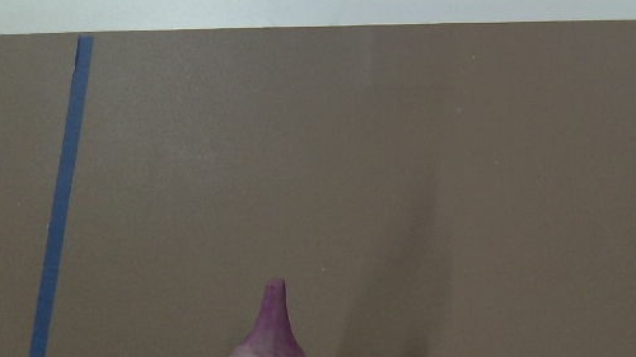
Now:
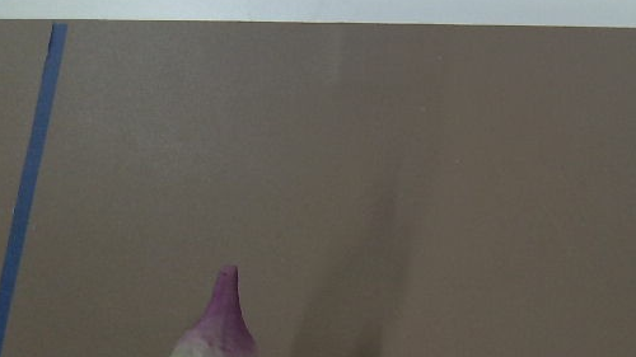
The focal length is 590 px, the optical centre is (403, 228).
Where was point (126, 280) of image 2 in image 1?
[165, 293]
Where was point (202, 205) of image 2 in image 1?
[239, 215]
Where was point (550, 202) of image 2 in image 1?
[596, 199]
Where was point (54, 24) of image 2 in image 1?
[80, 37]
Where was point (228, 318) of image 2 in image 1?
[278, 332]
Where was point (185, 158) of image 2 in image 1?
[218, 168]
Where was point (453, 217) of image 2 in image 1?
[496, 219]
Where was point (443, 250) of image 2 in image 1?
[487, 253]
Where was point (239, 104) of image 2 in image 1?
[271, 111]
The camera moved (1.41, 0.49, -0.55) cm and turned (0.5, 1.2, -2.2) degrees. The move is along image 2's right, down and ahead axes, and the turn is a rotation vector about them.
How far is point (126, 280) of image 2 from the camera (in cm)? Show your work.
In image 1: (165, 293)
Lens distortion: small
With the camera's turn undone = (165, 293) rotated by (-0.5, -1.2, 2.2) degrees = (148, 289)
Disparity in x = 148 - 126 = 22 px
Pixels from centre = 148 - 403 = -255 px
Depth = (focal length * move right - pixels from centre * move ahead) / disparity = (590 * 1.41 - (-255) * (-0.55)) / 22 = (831.9 - 140.25) / 22 = 691.65 / 22 = 31.4 cm
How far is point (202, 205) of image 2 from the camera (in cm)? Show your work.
In image 1: (239, 215)
Lens distortion: small
With the camera's turn undone = (239, 215) rotated by (-0.5, -1.2, 2.2) degrees = (226, 214)
Disparity in x = 226 - 202 = 24 px
Pixels from centre = 226 - 403 = -177 px
Depth = (focal length * move right - pixels from centre * move ahead) / disparity = (590 * 1.41 - (-177) * (-0.55)) / 24 = (831.9 - 97.35) / 24 = 734.55 / 24 = 30.6 cm
